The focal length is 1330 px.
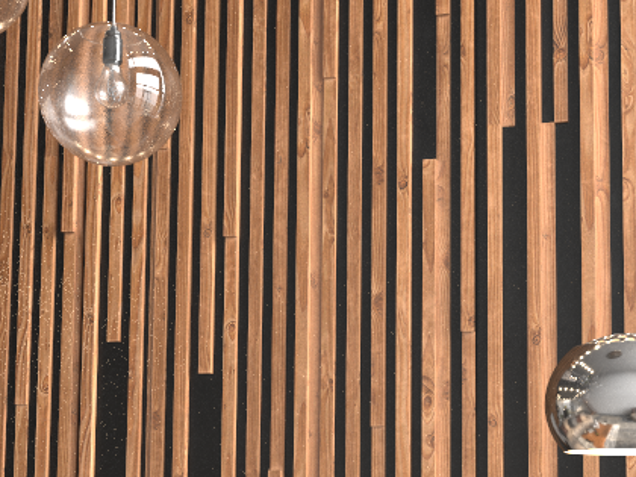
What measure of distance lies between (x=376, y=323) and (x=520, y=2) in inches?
44.6

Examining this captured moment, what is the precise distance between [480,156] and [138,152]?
2.18 meters

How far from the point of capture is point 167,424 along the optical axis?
4.42 m

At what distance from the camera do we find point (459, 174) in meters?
4.29

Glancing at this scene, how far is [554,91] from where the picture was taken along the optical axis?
424 cm

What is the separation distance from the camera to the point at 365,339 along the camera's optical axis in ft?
14.0

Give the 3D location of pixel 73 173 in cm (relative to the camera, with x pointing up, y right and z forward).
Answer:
(22, -84, 467)

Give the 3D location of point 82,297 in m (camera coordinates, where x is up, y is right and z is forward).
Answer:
(-0.21, -0.81, 4.61)

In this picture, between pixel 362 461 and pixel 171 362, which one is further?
pixel 171 362

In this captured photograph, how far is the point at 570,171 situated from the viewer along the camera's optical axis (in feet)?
13.7

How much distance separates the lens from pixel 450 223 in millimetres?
4268

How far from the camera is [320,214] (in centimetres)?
440

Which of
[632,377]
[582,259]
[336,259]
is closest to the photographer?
[632,377]

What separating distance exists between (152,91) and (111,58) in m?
0.08

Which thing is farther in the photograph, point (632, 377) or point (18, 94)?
point (18, 94)

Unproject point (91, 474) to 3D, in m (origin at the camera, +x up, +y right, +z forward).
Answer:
(-0.80, -0.76, 4.45)

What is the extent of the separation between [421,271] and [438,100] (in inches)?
22.1

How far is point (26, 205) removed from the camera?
15.5 ft

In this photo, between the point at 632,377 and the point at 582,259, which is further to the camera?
the point at 582,259

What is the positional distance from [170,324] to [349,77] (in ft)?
3.33

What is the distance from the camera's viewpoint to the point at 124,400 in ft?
14.7

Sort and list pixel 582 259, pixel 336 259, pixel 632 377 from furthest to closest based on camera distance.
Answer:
pixel 336 259
pixel 582 259
pixel 632 377

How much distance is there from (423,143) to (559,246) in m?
0.57
